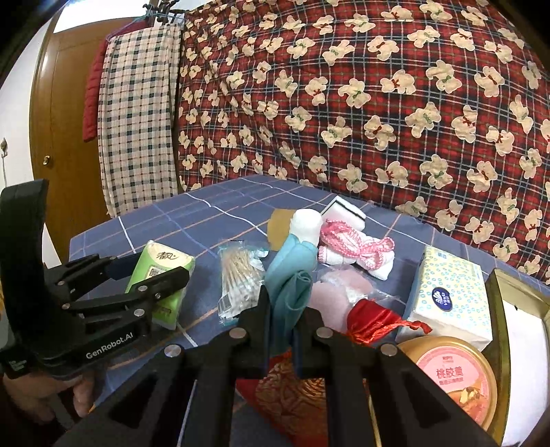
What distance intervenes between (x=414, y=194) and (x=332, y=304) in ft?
1.220

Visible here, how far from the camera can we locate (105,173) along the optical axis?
2.274ft

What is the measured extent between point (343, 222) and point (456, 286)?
0.156 m

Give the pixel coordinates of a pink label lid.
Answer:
(454, 375)

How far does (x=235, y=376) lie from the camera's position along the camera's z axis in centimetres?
6.5

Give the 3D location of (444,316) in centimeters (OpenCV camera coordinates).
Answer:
(13.7, 6.5, 12.4)

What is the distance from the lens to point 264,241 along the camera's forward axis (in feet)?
1.012

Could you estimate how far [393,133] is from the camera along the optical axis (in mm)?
350

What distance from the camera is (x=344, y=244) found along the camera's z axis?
239 millimetres

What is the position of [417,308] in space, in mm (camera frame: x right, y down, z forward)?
(115, 59, 139)

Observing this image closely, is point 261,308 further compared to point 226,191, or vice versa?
point 226,191

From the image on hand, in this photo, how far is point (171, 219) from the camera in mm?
364

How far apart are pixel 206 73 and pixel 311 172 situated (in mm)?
630

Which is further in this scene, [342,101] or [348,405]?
[342,101]

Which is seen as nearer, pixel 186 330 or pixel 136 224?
pixel 186 330

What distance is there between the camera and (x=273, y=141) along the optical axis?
566 mm

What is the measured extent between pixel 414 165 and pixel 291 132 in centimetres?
31.5

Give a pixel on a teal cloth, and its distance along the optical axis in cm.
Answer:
(292, 279), 9.6 cm

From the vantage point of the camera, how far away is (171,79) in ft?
2.181
